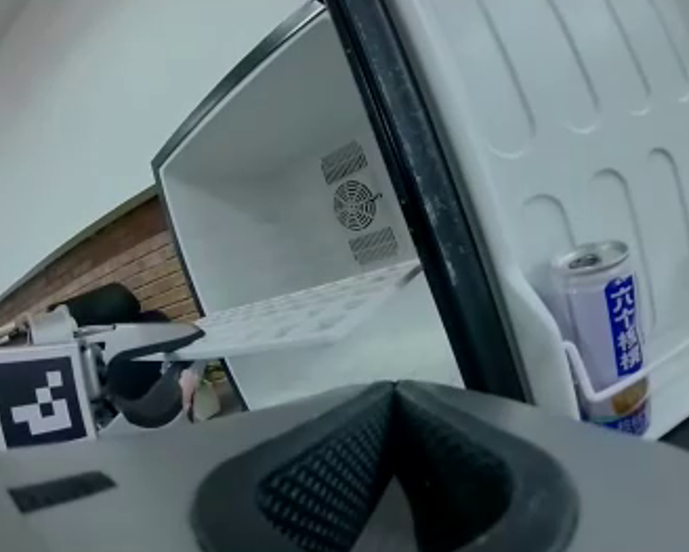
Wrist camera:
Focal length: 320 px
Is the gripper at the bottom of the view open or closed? Closed
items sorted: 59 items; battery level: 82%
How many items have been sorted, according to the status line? 59 items
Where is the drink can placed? In the fridge door rack
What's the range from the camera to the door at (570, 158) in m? around 0.168 m
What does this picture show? A robot gripper's view of an open, nearly empty small fridge with a drink can in its door rack and another gripper arm at the left.
